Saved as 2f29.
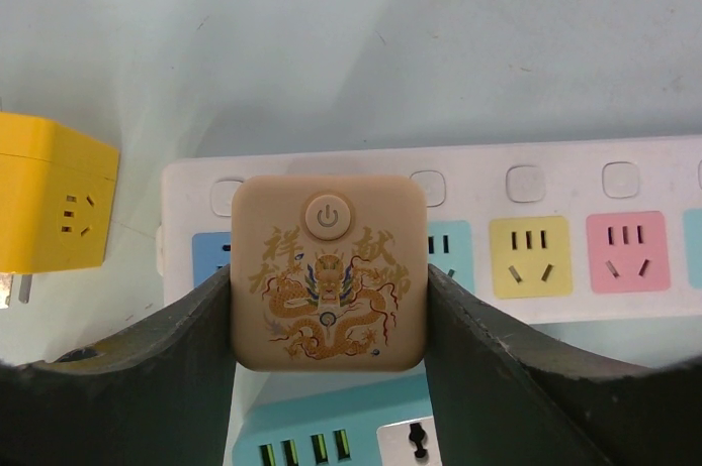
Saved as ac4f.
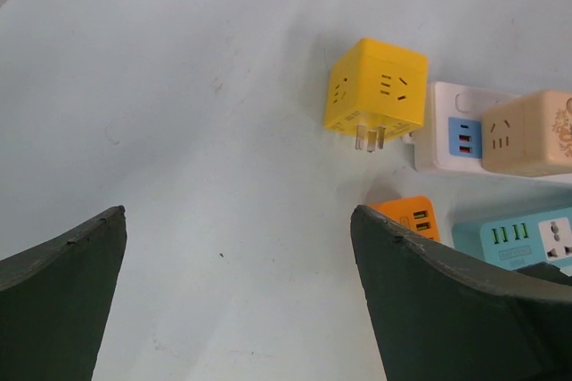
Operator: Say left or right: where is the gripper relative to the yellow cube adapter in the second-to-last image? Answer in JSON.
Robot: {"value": "right"}
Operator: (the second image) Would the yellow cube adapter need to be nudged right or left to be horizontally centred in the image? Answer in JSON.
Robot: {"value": "left"}
